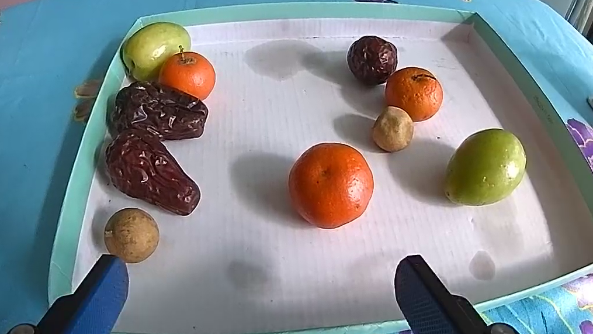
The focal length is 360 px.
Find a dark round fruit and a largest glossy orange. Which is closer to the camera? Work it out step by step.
Dark round fruit: pixel (372, 58), depth ~ 21.5 cm
Largest glossy orange: pixel (330, 179), depth ~ 15.1 cm
Compare the depths: 15.1 < 21.5
Closer: largest glossy orange
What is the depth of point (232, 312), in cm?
14.7
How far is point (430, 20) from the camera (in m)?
0.264
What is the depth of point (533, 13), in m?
0.328
